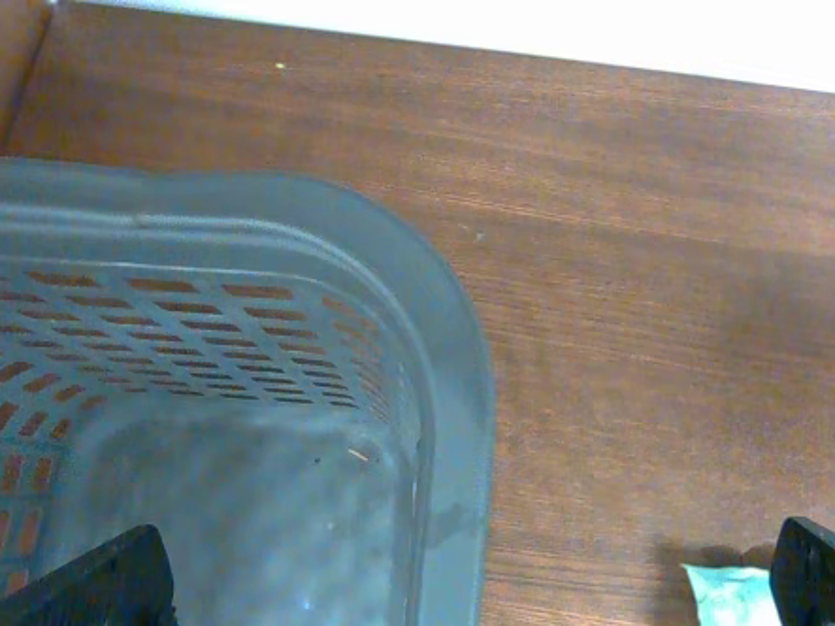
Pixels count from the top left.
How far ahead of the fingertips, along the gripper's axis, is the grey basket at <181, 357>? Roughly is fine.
21 cm
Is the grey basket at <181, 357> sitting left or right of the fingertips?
Left
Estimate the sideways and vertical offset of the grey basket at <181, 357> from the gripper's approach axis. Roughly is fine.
Left: 15 cm, down: 8 cm
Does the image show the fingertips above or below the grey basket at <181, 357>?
Below
